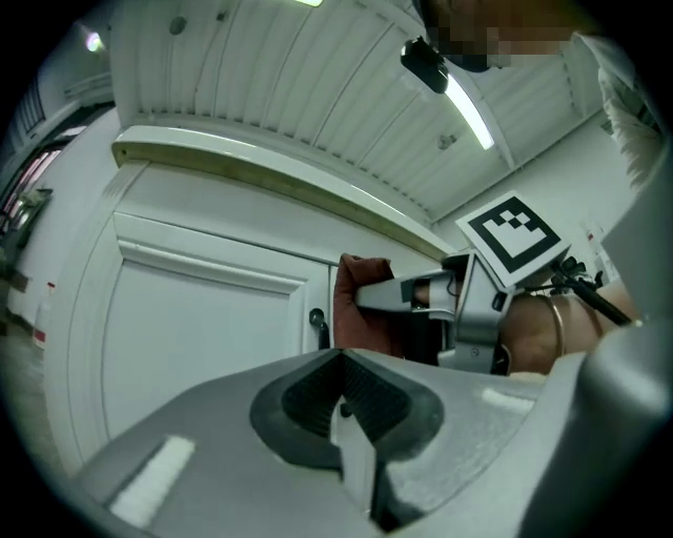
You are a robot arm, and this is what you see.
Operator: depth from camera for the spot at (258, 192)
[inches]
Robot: ~7.6 inches
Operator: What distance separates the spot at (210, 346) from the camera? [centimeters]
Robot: ~11.6 centimeters
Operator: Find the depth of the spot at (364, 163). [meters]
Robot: ~2.090 meters
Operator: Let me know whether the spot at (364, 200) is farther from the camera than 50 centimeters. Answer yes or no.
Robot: No
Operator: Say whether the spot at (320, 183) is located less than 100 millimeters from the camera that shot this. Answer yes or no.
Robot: No
